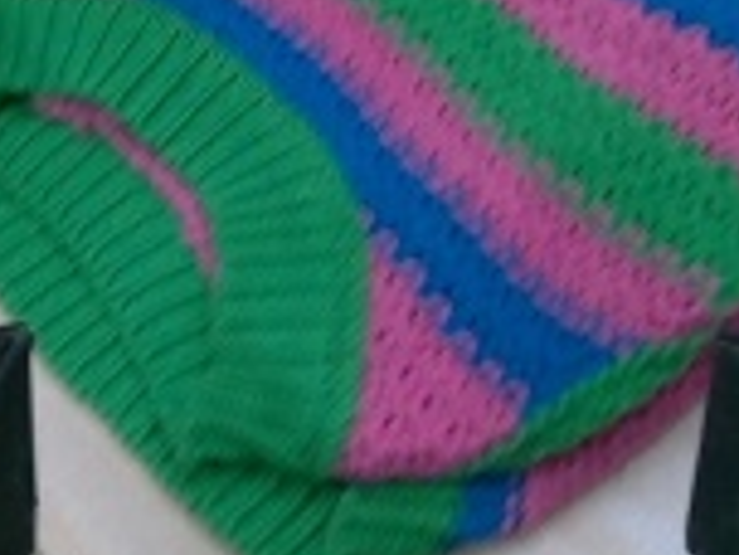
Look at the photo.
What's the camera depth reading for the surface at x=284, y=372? Roughly 156 mm from the viewpoint.
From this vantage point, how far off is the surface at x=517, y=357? I'd estimate 151 mm.
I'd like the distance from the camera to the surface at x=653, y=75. 165 mm.
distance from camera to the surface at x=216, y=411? I'd estimate 157 mm.
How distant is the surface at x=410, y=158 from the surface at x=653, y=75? Approximately 38 mm.
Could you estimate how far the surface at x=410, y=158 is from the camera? Roughly 171 mm from the viewpoint.
